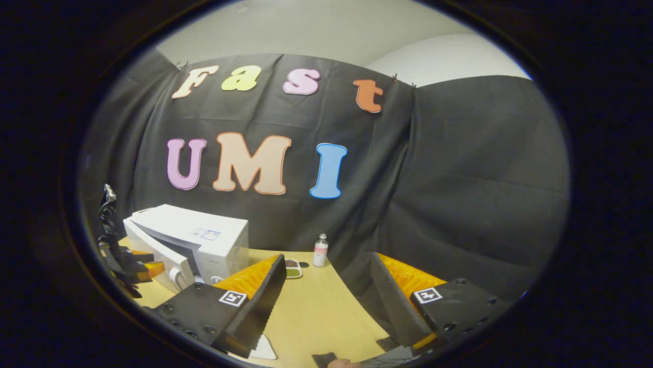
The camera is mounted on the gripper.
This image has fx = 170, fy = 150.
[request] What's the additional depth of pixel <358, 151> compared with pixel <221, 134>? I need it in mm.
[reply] 217
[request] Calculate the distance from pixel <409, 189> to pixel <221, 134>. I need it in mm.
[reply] 1045
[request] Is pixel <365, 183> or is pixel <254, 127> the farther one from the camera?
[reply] pixel <365, 183>
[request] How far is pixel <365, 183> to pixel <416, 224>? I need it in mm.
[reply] 379
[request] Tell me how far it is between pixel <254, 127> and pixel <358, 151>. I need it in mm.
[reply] 565
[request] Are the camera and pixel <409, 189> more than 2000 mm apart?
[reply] no
